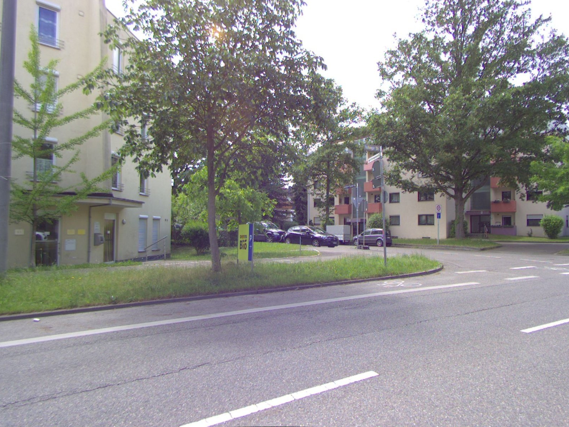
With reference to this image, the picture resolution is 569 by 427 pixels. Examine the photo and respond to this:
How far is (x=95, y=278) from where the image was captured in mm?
8146

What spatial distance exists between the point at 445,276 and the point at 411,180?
3358cm

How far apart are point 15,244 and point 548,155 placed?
34.3 m

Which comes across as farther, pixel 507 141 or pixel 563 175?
pixel 507 141

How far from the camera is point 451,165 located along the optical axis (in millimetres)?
32462

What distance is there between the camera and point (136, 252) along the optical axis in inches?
792

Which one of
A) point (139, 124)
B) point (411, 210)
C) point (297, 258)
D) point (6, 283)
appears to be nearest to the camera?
point (6, 283)

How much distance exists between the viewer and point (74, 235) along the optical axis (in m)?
15.6

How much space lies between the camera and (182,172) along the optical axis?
133 feet

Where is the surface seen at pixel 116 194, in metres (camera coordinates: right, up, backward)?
(-8.88, 0.95, -18.20)

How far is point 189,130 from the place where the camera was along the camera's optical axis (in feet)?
25.7

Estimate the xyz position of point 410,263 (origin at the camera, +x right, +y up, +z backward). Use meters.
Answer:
(4.43, -1.69, -12.44)

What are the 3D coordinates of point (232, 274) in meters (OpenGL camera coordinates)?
(-1.35, -1.52, -9.08)

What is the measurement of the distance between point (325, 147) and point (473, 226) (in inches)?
874

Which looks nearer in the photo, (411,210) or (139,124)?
(139,124)

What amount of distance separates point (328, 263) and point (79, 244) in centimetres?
1170

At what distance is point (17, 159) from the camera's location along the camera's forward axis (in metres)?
14.3

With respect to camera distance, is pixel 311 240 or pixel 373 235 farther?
pixel 373 235

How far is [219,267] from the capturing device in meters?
9.31

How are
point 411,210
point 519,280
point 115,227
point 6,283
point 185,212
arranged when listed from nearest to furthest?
point 6,283 → point 519,280 → point 115,227 → point 185,212 → point 411,210

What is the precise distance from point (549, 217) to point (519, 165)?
11.0 metres

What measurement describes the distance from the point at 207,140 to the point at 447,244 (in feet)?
71.6

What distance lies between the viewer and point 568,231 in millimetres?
36829
